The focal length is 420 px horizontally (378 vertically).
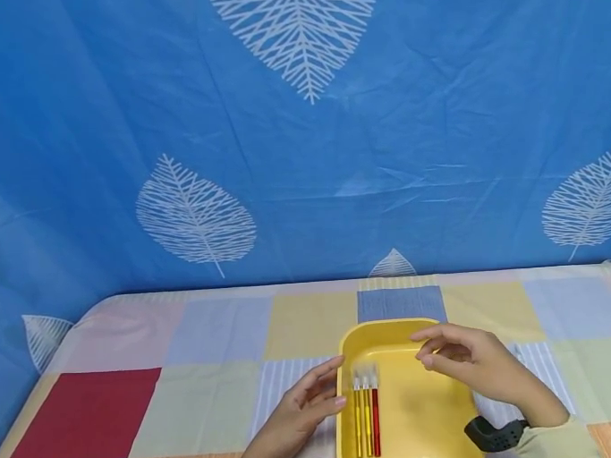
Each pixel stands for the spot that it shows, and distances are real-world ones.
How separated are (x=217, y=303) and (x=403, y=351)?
1.097 ft

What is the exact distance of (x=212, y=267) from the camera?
0.752m

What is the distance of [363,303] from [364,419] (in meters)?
0.220

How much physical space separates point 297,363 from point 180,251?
277mm

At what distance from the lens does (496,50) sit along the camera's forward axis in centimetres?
48.2

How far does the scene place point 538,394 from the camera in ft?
1.177

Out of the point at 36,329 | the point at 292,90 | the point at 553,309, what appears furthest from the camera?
the point at 36,329

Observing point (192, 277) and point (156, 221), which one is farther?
point (192, 277)

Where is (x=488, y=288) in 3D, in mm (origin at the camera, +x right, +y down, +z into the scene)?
(313, 112, 677)

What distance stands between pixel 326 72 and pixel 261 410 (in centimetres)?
48.3

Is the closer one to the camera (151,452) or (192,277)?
(151,452)

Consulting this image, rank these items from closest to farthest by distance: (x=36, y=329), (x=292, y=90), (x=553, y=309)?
(x=292, y=90) → (x=553, y=309) → (x=36, y=329)

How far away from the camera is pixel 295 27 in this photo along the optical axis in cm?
47.9

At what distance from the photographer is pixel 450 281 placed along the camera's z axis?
0.697 metres

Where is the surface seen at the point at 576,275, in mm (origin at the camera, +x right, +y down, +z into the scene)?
(473, 88, 658)

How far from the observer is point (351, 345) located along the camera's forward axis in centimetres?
56.2

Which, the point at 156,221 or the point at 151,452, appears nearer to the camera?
the point at 151,452

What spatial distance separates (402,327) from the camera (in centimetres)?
57.5

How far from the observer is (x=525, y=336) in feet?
1.909

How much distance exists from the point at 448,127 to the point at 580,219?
30.0cm

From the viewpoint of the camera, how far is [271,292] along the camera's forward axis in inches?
29.22

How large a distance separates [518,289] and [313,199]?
38.5 cm

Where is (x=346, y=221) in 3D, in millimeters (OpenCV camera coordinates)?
(65, -13, 672)
